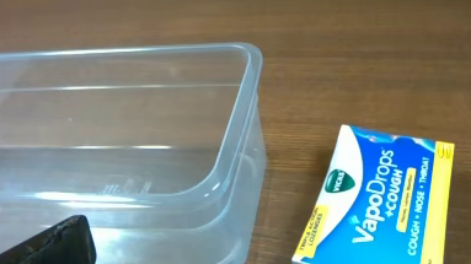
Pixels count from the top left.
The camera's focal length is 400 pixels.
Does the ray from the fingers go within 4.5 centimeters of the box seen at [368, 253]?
No

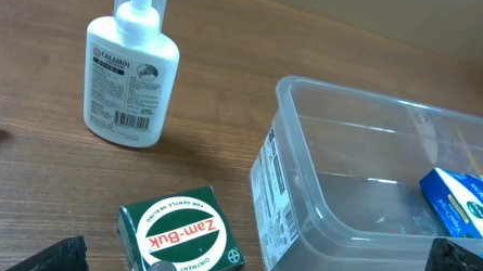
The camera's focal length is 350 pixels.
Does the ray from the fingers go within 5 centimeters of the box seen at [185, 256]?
No

